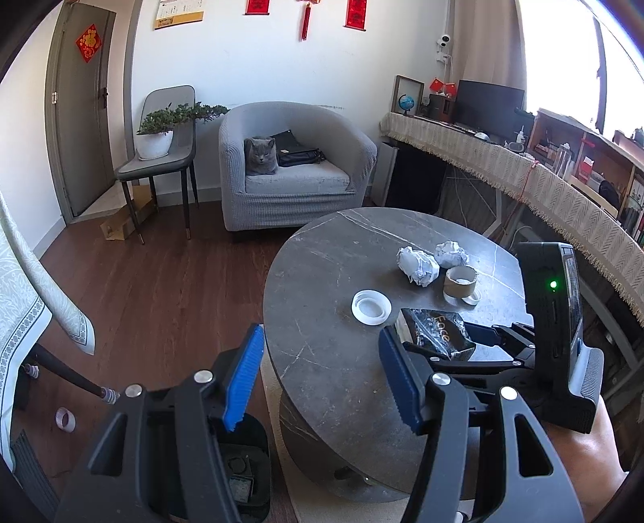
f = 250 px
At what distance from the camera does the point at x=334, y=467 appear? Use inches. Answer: Looks like 15.6 in.
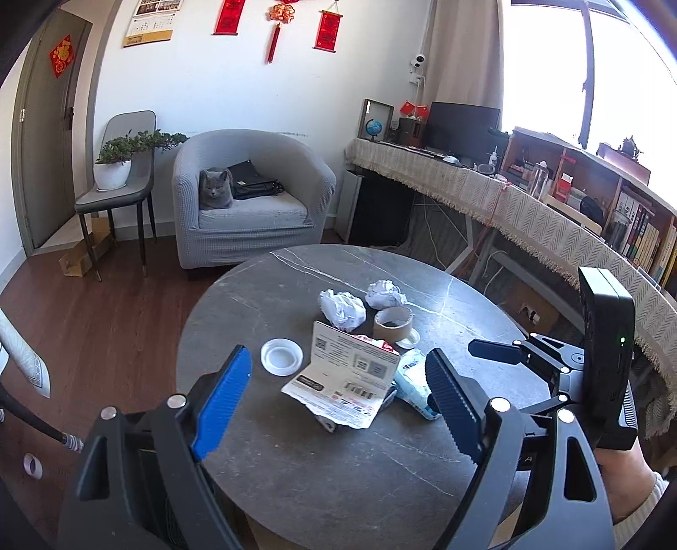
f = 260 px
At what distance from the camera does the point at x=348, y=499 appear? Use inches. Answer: Looks like 5.6 in.
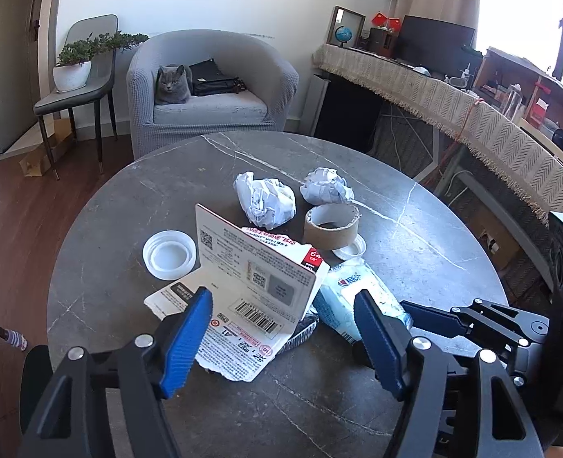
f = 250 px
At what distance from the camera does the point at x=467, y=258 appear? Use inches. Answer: Looks like 9.9 in.
